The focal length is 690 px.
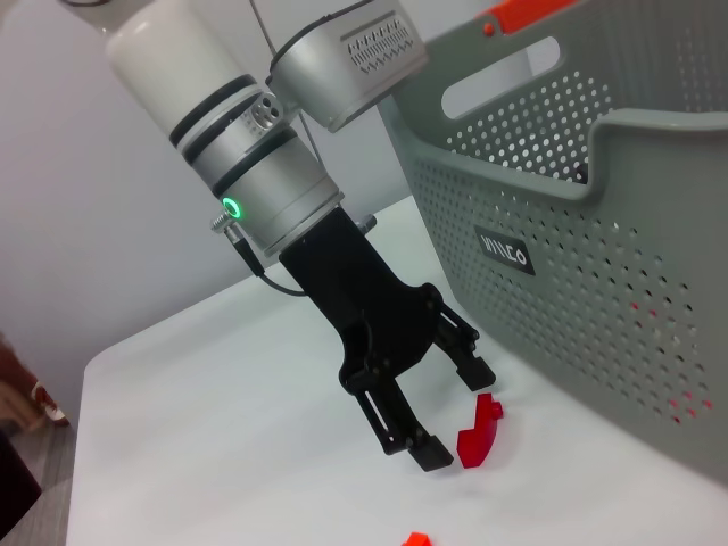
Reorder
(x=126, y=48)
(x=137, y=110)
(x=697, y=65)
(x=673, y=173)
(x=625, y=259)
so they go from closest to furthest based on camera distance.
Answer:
(x=673, y=173) < (x=625, y=259) < (x=126, y=48) < (x=697, y=65) < (x=137, y=110)

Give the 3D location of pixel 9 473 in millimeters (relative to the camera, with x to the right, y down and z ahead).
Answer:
(-384, 209, 739)

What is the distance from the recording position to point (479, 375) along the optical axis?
0.45 metres

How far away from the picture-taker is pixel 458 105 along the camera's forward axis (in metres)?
0.83

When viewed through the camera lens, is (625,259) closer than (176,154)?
Yes

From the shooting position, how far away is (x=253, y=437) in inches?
20.26

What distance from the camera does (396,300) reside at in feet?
1.24

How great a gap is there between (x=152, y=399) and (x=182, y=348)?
77mm

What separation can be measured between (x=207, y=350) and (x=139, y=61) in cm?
37.7

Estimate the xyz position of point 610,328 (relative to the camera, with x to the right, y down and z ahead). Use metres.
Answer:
(0.114, 0.024, 0.329)

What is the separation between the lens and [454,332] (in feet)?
1.41

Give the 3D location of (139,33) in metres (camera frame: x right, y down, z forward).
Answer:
(-0.111, -0.117, 0.333)

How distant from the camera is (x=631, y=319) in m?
0.31

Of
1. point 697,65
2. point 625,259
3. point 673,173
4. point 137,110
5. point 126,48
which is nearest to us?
point 673,173

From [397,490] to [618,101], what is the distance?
0.37m

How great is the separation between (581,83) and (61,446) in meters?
2.11

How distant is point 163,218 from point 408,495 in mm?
482

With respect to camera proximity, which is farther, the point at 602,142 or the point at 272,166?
the point at 272,166

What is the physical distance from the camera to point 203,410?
1.891ft

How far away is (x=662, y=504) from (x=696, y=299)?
12.4cm

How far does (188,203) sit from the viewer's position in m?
0.77

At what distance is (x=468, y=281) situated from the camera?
477 millimetres

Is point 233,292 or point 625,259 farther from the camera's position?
point 233,292
